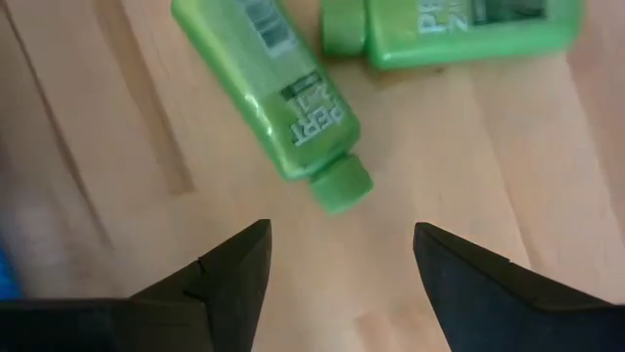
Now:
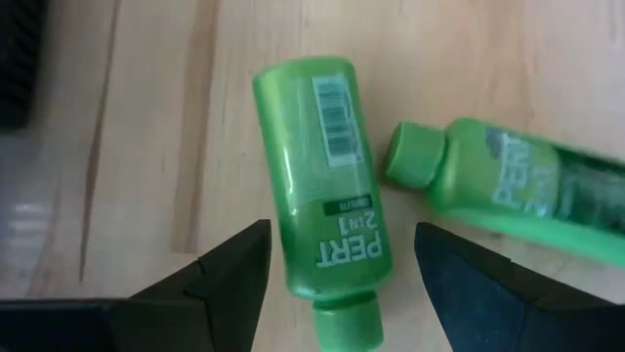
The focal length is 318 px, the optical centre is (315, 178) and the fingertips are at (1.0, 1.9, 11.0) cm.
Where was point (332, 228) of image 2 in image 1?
[295, 110]
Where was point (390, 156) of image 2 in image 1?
[322, 33]
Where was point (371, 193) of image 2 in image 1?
[317, 68]
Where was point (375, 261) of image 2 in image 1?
[342, 123]
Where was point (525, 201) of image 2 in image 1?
[447, 22]
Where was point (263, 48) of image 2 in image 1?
out of view
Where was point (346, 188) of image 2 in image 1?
[293, 71]
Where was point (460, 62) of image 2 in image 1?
out of view
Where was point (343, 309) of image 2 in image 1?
[331, 171]
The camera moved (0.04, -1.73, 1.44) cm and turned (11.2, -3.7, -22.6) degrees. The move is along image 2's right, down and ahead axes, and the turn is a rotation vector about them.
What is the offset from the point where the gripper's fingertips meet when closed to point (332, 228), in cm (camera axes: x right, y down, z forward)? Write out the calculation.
In image 1: (295, 110)
Lens distortion: small
Corrected for the turn = (295, 110) rotated by (-11.2, 3.7, 22.6) degrees = (330, 173)
Disparity in y = 173 - 228 = -55 px
Pixels from centre = 173 - 178 = -5 px
Depth = (focal length * move down - pixels from centre * move ahead) / disparity = (318 * (-1.73) - (-5) * 1.44) / (-55) = (-550.14 - (-7.2)) / (-55) = -542.94 / (-55) = 9.9 cm
Right of the camera = (x - centre x) * depth / focal length = (332 - 315) * 9.9 / 318 = 0.5 cm
Down from the camera = (y - centre y) * depth / focal length = (228 - 178) * 9.9 / 318 = 1.6 cm
Offset = (right, down, depth) - fingertips = (0.5, 1.6, 9.9) - (1.0, 1.9, 11.0) = (-0.5, -0.3, -1.1) cm
Between the fingers? yes
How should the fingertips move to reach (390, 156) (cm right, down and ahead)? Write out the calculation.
In image 1: (322, 33)
Lens distortion: small
Corrected for the turn = (322, 33) rotated by (-11.2, 3.7, 22.6) degrees = (382, 117)
Disparity in y = 117 - 156 = -39 px
Pixels from centre = 117 - 178 = -61 px
Depth = (focal length * move down - pixels from centre * move ahead) / disparity = (318 * (-1.73) - (-61) * 1.44) / (-39) = (-550.14 - (-87.84)) / (-39) = -462.3 / (-39) = 11.9 cm
Right of the camera = (x - centre x) * depth / focal length = (390 - 315) * 11.9 / 318 = 2.8 cm
Down from the camera = (y - centre y) * depth / focal length = (156 - 178) * 11.9 / 318 = -0.8 cm
Offset = (right, down, depth) - fingertips = (2.8, -0.8, 11.9) - (1.0, 1.9, 11.0) = (1.8, -2.7, 0.9) cm
Between the fingers? no
